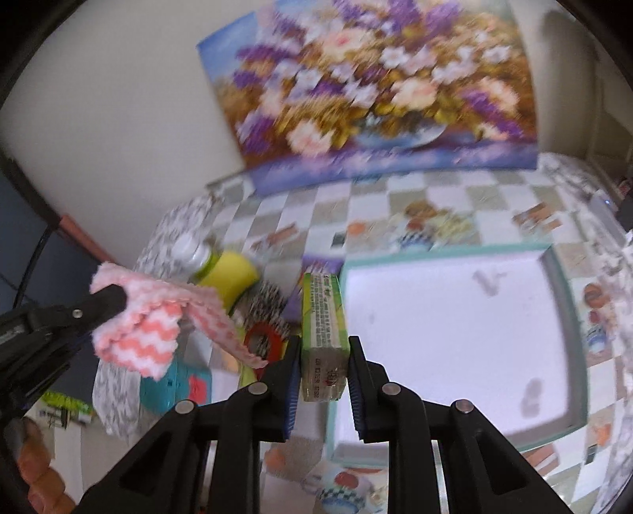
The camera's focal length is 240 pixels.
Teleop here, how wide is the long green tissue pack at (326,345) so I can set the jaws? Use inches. 0.8
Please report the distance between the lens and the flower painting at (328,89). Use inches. 12.6
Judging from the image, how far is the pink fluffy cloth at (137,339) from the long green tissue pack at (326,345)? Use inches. 4.8
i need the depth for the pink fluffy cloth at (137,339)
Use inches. 4.7
